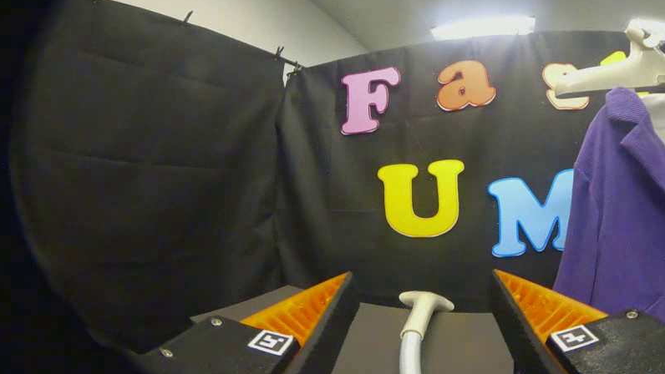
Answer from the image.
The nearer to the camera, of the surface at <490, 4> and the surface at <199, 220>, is the surface at <199, 220>.
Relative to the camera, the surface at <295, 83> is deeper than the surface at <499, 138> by 45 cm.
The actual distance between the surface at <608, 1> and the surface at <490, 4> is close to 137 cm.
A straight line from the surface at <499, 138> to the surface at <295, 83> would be 96 cm long.
